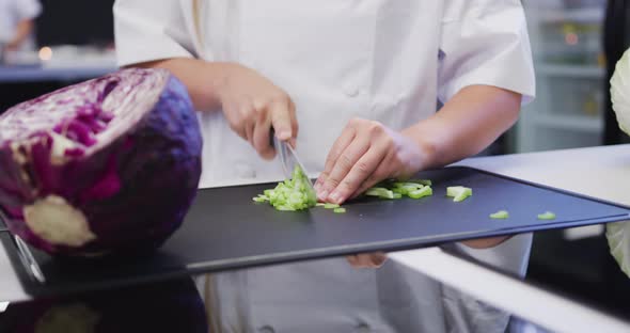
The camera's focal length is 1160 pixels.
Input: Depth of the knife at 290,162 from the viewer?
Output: 151 cm.
